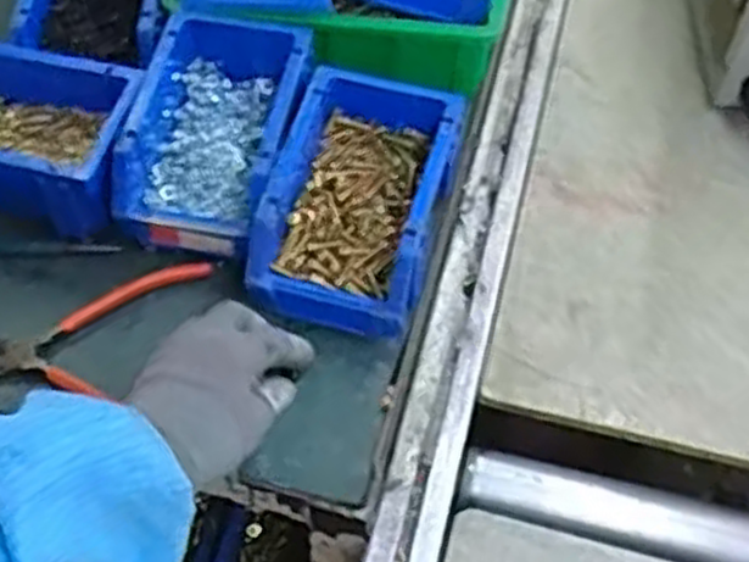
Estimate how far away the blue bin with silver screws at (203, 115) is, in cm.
64.6
